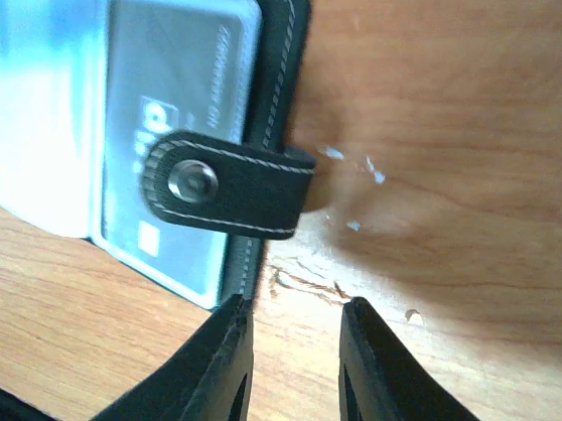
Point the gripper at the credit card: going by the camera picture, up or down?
up
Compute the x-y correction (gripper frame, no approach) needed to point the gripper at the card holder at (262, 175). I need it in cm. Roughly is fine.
left by 1 / up by 3
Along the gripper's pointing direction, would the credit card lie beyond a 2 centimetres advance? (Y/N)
Y
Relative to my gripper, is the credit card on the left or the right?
left
